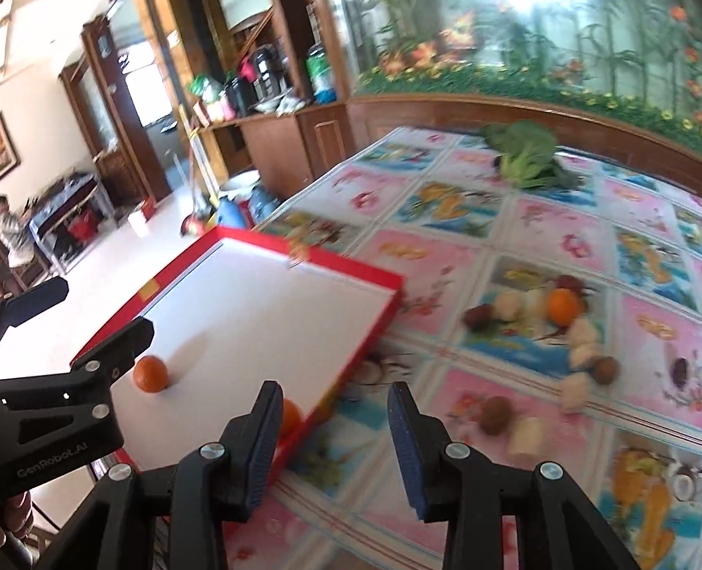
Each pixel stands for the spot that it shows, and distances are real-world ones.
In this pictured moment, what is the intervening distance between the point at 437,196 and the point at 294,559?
0.432 meters

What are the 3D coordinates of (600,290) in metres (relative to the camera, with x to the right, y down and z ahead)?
(0.248, 0.000, 0.250)

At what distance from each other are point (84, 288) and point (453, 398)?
2.951 meters

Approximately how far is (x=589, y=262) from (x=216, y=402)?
388 millimetres

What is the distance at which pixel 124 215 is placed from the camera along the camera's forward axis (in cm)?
313.0

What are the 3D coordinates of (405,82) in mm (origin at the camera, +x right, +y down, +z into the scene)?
(245, -877, 1187)

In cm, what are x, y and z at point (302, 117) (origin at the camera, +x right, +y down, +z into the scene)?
(-21.4, -78.7, 136.0)

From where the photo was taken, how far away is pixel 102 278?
207.6 centimetres

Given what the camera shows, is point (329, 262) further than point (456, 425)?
Yes

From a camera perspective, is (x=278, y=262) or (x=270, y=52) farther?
(x=270, y=52)

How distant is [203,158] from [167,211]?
123.2 cm

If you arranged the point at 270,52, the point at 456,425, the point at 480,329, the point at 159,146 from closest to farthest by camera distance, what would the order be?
the point at 456,425
the point at 480,329
the point at 270,52
the point at 159,146

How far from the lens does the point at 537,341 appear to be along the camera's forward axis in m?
0.229

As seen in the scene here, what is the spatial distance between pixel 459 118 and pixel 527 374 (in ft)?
4.029

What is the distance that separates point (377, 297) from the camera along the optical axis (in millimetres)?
289

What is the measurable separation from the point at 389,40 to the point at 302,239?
126.4cm

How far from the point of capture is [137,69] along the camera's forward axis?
2997mm

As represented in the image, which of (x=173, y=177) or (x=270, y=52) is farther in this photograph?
(x=173, y=177)

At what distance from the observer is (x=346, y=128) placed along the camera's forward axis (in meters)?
1.432

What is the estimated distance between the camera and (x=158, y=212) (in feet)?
9.286

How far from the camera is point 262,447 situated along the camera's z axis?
0.264ft

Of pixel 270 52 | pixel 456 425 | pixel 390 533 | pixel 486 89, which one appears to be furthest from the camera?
pixel 270 52

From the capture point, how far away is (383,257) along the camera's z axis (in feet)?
1.125
